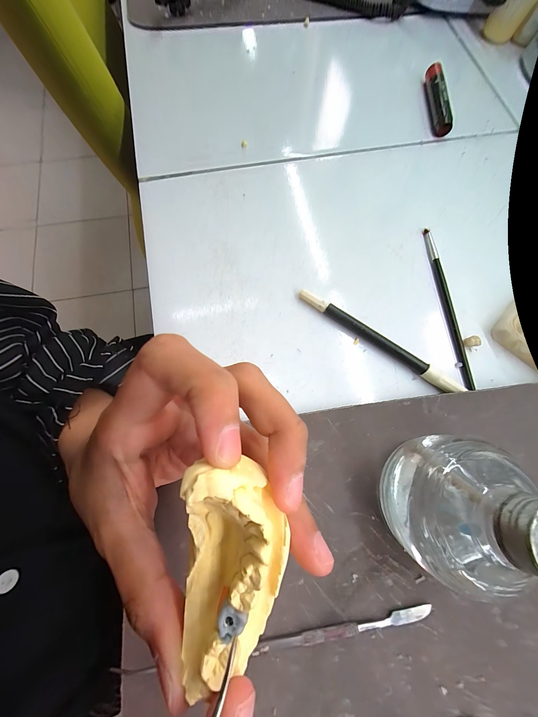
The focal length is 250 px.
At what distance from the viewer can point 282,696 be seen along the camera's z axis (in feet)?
0.437

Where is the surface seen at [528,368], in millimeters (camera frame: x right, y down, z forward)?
(194, 8, 186)

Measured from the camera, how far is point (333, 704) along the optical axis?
133 millimetres

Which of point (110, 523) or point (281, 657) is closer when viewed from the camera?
point (110, 523)

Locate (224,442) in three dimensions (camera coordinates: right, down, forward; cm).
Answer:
(-1.1, 2.2, 6.5)

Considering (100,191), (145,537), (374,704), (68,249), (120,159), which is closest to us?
(145,537)

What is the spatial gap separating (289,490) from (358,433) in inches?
4.43

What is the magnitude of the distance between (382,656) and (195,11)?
602 millimetres

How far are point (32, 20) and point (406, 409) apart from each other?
0.468 m

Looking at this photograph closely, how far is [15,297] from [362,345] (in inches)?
11.73

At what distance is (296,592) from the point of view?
0.147 m

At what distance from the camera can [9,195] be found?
1293 mm

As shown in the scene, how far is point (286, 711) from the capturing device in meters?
0.132

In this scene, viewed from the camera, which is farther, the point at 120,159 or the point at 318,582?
the point at 120,159

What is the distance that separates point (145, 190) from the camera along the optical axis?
9.43 inches

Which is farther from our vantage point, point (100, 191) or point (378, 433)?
point (100, 191)

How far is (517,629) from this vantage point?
144mm

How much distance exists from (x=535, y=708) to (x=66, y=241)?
5.298 ft

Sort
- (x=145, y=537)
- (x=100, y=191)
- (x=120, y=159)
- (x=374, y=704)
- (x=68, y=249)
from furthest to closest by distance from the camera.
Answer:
1. (x=100, y=191)
2. (x=68, y=249)
3. (x=120, y=159)
4. (x=374, y=704)
5. (x=145, y=537)

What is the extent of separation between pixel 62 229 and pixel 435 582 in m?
1.554

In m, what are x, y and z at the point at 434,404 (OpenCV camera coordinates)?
(0.114, 0.032, 0.172)

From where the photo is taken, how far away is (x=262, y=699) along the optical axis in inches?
5.26

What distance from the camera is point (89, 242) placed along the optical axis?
3.700ft
